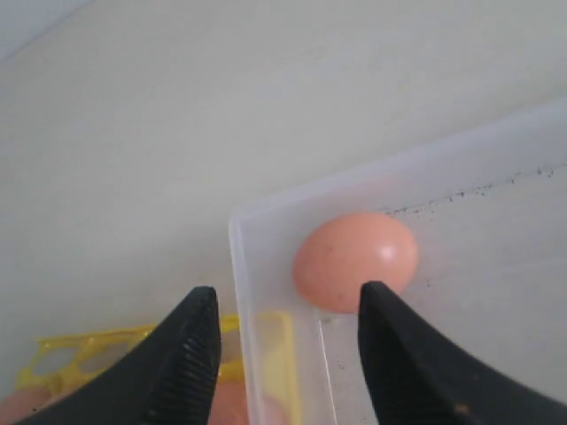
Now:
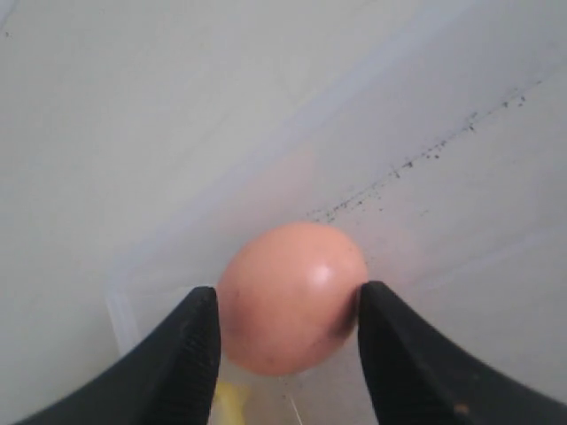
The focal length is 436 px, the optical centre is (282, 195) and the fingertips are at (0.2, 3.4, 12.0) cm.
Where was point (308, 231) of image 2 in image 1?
[377, 222]
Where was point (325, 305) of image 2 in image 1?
[385, 273]
